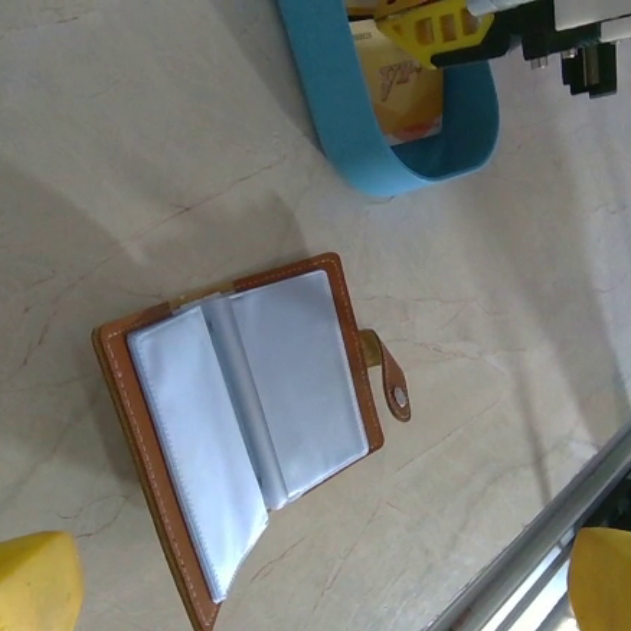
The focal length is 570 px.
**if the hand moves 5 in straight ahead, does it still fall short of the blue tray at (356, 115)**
yes

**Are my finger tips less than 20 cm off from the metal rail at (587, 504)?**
no

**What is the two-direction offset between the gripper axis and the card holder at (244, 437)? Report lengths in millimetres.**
32 mm to the left, 68 mm down

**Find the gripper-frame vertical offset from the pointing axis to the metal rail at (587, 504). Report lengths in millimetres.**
229 mm down

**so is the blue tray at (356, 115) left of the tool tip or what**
no

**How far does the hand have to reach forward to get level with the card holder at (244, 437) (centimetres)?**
~13.2 cm

